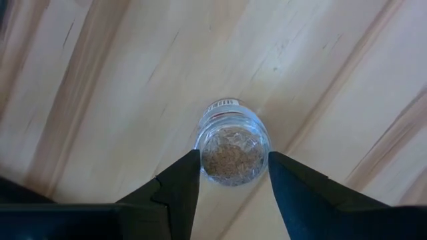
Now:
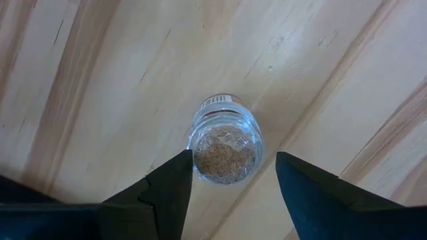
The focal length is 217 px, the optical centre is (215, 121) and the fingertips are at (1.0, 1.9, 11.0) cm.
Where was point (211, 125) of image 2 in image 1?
[219, 126]
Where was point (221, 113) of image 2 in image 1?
[228, 114]
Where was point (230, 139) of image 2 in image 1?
[239, 139]
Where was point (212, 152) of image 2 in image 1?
[220, 153]
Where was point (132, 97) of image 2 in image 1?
[138, 96]
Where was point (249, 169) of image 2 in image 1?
[257, 171]
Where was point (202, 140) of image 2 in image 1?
[210, 140]
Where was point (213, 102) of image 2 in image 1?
[220, 105]
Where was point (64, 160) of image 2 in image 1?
[69, 162]
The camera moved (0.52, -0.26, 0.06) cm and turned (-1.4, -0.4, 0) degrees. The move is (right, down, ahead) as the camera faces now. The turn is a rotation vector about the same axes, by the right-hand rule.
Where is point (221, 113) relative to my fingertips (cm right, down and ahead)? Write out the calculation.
In image 1: (228, 114)
Lens distortion: small
Corrected for the turn = (228, 114) rotated by (1.4, 0.4, 0) degrees = (230, 109)
Disparity in x = 230 - 221 = 9 px, too small to triangulate
Depth by eye: about 11.1 cm
Right of the camera = (x - centre x) * depth / focal length = (221 - 215) * 11.1 / 217 = 0.3 cm
Down from the camera = (y - centre y) * depth / focal length = (113 - 121) * 11.1 / 217 = -0.4 cm
From the fingertips = (right, down, depth) - fingertips = (0.3, -0.4, 11.1) - (1.0, 1.9, 11.0) = (-0.7, -2.3, 0.1) cm
Between the fingers? no
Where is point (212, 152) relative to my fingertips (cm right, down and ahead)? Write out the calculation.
In image 1: (220, 153)
Lens distortion: small
Corrected for the turn = (220, 153) rotated by (1.4, 0.4, 0) degrees = (221, 148)
Disparity in x = 221 - 212 = 9 px, too small to triangulate
Depth by eye: about 9.9 cm
Right of the camera = (x - centre x) * depth / focal length = (212 - 215) * 9.9 / 217 = -0.1 cm
Down from the camera = (y - centre y) * depth / focal length = (152 - 121) * 9.9 / 217 = 1.4 cm
From the fingertips = (right, down, depth) - fingertips = (-0.1, 1.4, 9.9) - (1.0, 1.9, 11.0) = (-1.1, -0.5, -1.1) cm
Between the fingers? yes
